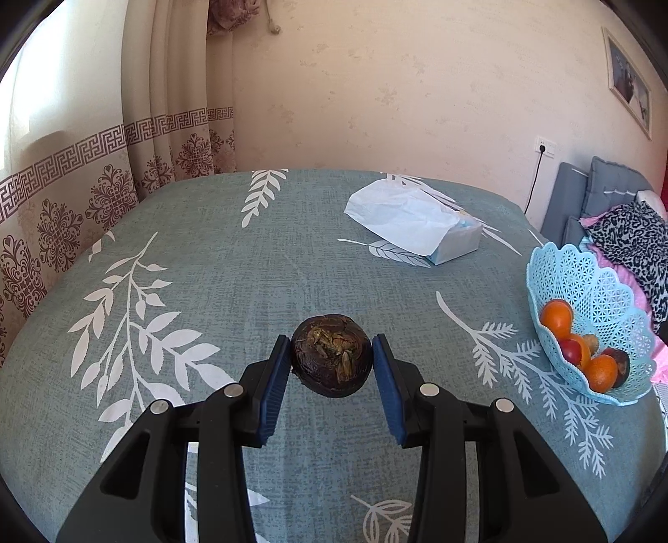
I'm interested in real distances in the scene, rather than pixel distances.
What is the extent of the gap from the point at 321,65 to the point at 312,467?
3.679 feet

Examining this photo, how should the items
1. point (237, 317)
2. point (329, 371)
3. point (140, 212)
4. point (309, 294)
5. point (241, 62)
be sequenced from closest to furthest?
1. point (329, 371)
2. point (237, 317)
3. point (309, 294)
4. point (140, 212)
5. point (241, 62)

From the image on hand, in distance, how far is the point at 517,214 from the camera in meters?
0.404

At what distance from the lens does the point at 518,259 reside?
298mm

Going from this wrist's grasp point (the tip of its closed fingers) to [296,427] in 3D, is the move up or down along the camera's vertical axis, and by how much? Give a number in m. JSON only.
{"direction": "down", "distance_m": 0.061}

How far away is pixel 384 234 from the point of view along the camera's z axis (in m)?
0.279

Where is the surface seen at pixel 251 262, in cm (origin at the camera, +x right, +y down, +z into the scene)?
(-8.4, -1.4, 26.6)

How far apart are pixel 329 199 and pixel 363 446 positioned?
1.092 ft

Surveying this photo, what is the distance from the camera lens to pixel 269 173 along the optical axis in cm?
42.5

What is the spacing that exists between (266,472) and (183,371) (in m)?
0.098

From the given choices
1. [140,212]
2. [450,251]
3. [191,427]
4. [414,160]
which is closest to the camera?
[191,427]

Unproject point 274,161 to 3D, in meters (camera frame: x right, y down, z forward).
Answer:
(-0.237, -0.480, 0.988)

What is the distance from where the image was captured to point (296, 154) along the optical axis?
3.205ft

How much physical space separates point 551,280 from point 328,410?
29.0 centimetres

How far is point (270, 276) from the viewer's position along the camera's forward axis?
25.0cm

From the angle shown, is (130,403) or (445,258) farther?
(445,258)

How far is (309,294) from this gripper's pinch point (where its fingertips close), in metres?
0.108

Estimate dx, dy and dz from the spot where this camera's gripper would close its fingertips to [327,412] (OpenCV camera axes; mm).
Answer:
(-2, 55, 22)

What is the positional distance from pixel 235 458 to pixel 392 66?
1.152 m

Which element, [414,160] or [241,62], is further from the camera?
[414,160]

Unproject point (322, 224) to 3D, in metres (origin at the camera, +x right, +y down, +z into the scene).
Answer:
(-0.011, -0.067, 0.336)

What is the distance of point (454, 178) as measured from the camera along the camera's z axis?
1.040 metres

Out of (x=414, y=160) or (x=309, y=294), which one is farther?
(x=414, y=160)

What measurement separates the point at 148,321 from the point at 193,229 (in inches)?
6.60

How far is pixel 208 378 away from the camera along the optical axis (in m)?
0.162

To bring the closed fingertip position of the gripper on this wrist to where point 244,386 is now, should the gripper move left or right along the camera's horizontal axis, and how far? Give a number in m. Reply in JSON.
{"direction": "left", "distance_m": 0.029}

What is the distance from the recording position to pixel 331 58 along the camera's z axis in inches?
28.83
